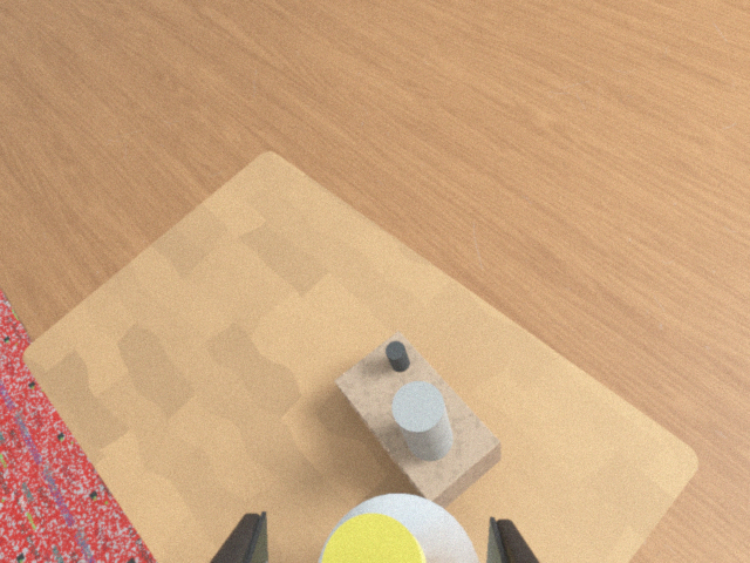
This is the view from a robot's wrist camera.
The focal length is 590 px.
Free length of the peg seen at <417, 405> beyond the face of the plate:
2.0 inches
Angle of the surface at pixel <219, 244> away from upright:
90°
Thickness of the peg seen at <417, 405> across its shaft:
0.9 inches
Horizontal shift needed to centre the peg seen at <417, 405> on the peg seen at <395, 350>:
1.8 inches
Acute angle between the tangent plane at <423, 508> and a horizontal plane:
61°
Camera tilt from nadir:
33°
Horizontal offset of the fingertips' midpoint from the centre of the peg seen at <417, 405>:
2.8 inches
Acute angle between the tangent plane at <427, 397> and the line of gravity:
90°
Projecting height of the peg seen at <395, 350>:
0.7 inches
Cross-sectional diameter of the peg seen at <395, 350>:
0.4 inches
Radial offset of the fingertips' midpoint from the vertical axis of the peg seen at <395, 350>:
4.5 inches
